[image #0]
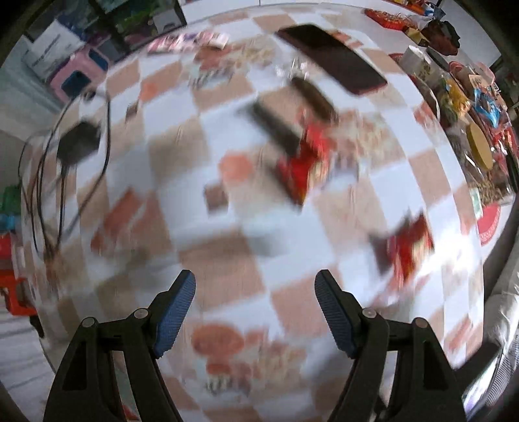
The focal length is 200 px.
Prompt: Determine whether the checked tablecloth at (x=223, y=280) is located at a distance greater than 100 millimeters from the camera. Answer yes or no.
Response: Yes.

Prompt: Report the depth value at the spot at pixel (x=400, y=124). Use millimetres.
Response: Looks like 174 millimeters.

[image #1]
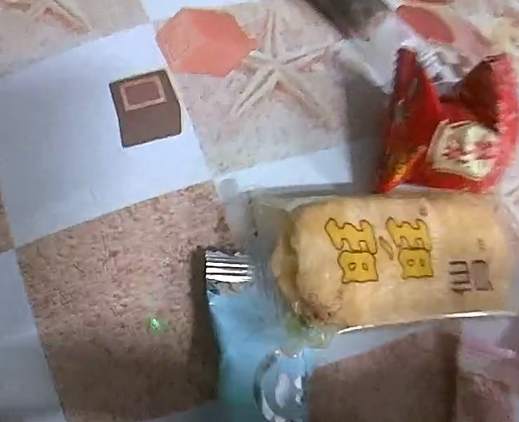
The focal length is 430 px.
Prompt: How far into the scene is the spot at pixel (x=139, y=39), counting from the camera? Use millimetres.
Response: That's 144 millimeters.

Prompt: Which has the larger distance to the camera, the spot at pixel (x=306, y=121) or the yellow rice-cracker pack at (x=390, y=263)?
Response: The spot at pixel (x=306, y=121) is farther.

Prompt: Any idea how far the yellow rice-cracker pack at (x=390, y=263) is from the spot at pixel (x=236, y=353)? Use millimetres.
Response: About 49 millimeters apart.

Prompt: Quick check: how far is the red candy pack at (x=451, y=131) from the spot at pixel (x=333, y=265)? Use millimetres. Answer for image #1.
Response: Close to 55 millimeters.

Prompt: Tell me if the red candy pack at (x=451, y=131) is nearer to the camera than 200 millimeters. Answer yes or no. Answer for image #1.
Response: Yes.

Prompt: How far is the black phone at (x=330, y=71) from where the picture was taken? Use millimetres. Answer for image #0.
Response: 185 millimeters or so.

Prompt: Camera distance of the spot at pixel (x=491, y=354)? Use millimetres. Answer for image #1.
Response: 131 millimeters or so.

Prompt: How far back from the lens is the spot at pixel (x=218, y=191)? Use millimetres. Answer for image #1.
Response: Its depth is about 134 millimeters.

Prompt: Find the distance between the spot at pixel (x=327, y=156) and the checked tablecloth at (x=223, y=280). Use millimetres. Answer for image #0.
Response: approx 150 millimeters

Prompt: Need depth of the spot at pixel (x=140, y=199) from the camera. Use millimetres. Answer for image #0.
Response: The spot at pixel (x=140, y=199) sits about 184 millimeters away.

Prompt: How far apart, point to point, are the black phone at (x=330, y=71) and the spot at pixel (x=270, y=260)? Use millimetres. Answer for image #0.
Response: About 238 millimeters, straight-line.

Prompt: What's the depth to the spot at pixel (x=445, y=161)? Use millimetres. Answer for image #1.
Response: 121 millimeters or so.

